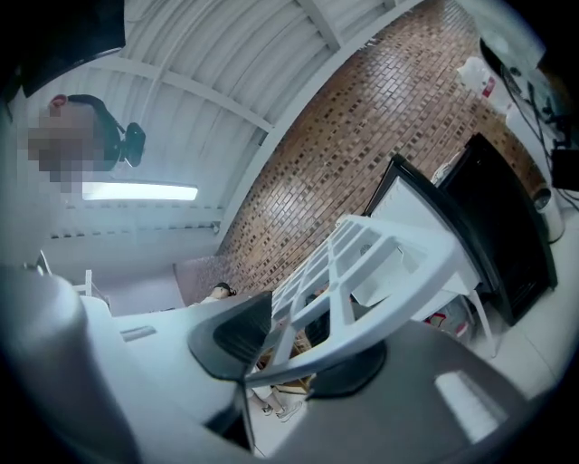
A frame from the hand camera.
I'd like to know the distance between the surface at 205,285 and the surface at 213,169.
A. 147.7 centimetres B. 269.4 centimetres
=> B. 269.4 centimetres
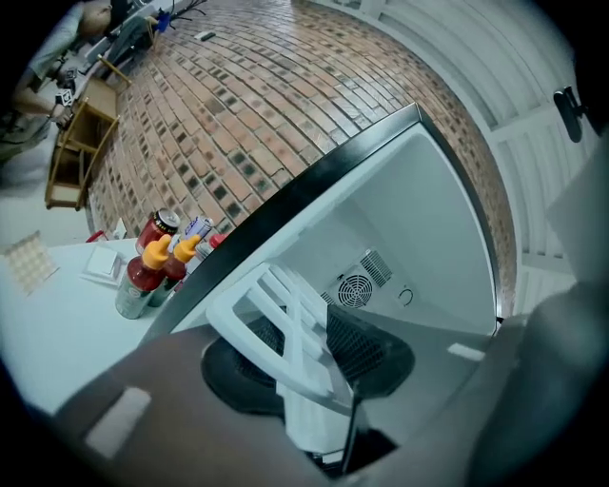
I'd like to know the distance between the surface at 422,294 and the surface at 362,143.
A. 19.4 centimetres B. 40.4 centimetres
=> B. 40.4 centimetres
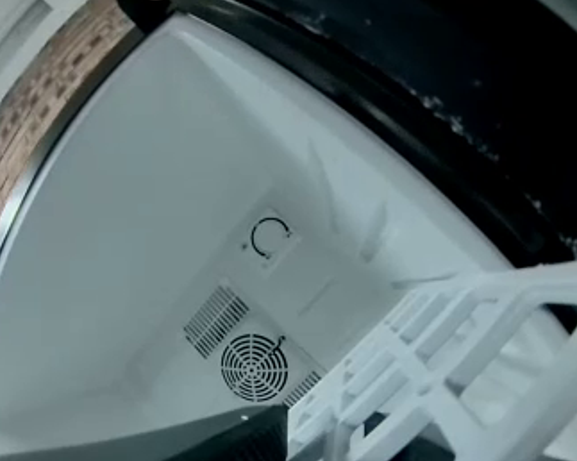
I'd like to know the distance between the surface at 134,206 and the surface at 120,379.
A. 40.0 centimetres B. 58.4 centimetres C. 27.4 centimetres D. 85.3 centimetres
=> C. 27.4 centimetres
